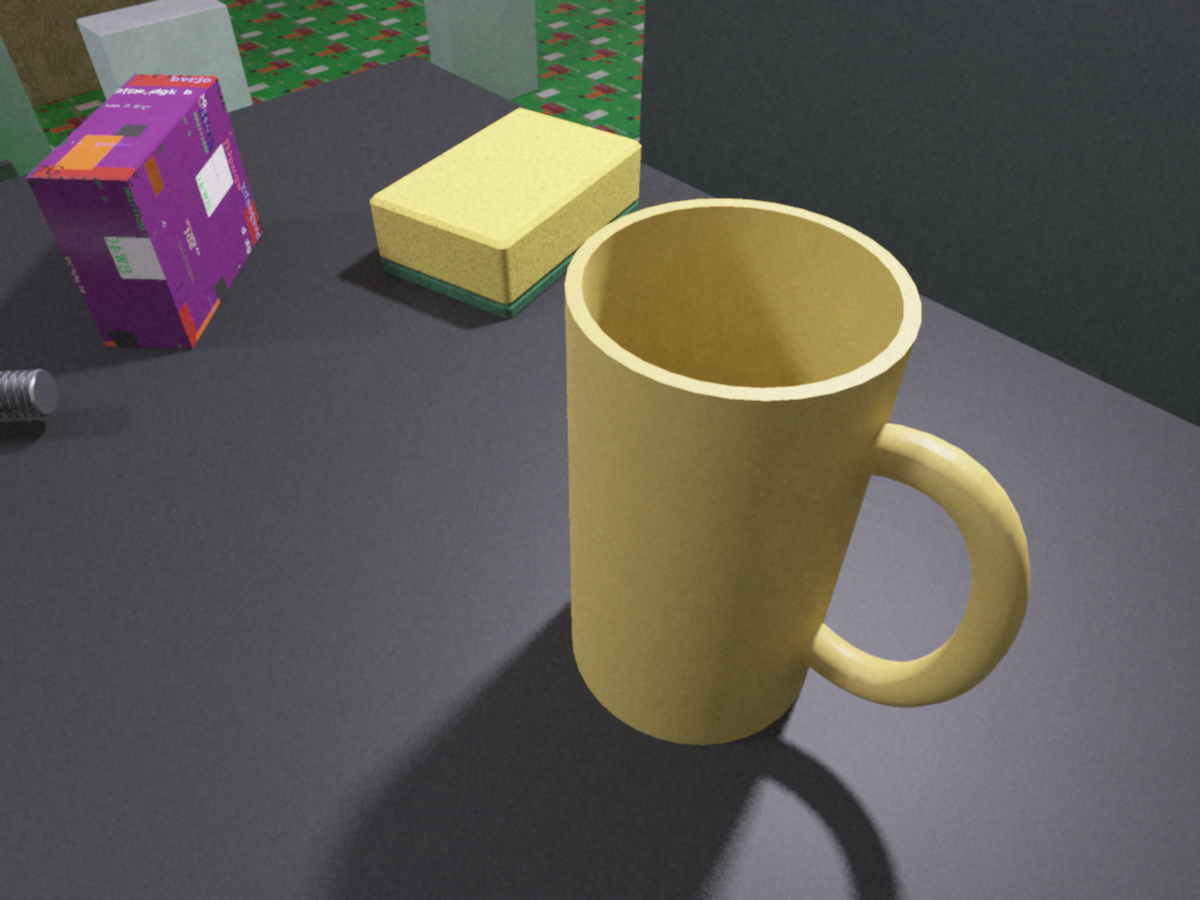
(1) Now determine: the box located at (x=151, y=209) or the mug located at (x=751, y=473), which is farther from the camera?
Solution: The box
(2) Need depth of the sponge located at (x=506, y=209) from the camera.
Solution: Approximately 34.4 centimeters
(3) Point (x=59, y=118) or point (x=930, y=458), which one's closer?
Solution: Point (x=930, y=458)
